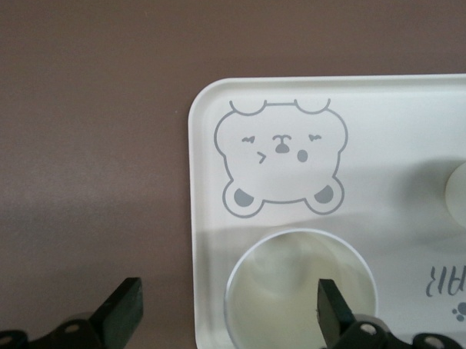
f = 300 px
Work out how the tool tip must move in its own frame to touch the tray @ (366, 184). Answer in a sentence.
In the gripper frame, the offset from the fingertips to the tray @ (366, 184) is 10.2 centimeters right, 5.4 centimeters up and 7.3 centimeters forward.

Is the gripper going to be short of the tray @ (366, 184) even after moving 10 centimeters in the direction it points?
nope

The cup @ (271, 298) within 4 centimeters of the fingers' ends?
nope

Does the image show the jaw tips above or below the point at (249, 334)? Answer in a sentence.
In the image, the jaw tips are above the point at (249, 334).

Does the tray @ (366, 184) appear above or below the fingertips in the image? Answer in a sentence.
In the image, the tray @ (366, 184) is above the fingertips.

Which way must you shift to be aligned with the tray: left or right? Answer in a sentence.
Relative to my fingers, the tray is on my right.

